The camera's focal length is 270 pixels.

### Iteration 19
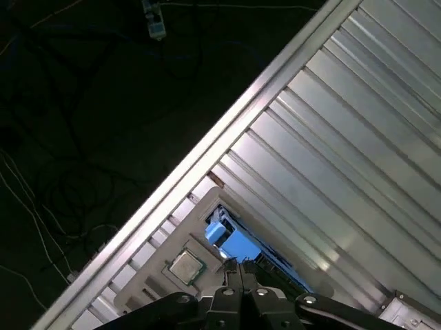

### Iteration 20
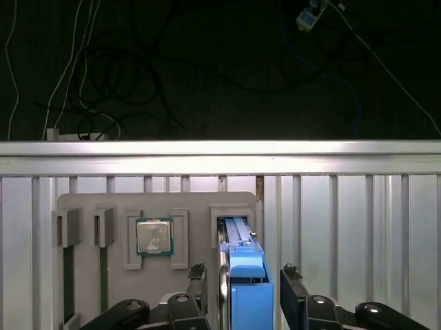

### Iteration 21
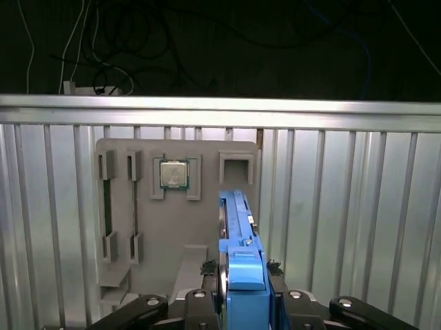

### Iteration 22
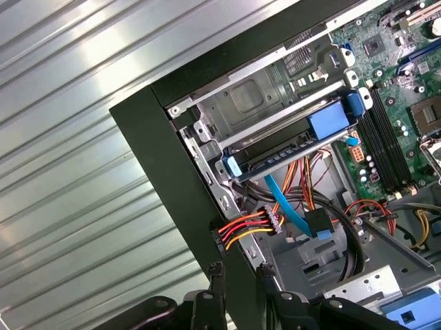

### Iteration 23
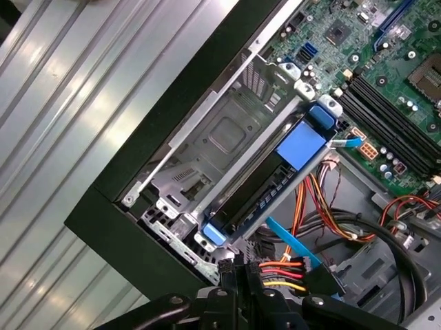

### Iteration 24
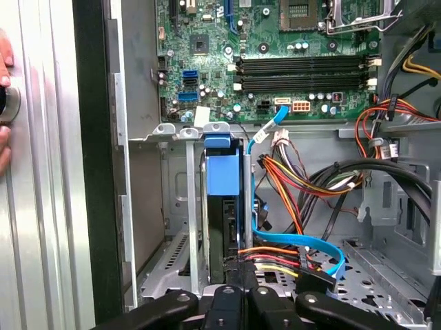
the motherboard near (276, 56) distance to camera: 31cm
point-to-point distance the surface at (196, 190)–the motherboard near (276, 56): 20cm
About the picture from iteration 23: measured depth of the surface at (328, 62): 30cm
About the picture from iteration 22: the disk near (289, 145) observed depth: 22cm
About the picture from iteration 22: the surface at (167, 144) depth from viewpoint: 20cm
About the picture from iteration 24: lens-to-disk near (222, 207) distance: 19cm
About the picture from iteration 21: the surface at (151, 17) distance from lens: 110cm
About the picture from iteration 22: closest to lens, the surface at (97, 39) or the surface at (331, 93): the surface at (331, 93)
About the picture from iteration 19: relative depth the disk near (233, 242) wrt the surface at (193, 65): -100cm
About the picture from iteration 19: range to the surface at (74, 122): 117cm
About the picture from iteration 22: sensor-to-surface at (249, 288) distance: 22cm
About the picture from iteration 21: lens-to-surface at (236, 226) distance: 18cm
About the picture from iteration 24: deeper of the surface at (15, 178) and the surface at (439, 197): the surface at (15, 178)
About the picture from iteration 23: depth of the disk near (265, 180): 19cm
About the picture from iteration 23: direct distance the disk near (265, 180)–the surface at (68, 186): 30cm
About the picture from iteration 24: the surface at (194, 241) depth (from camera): 19cm
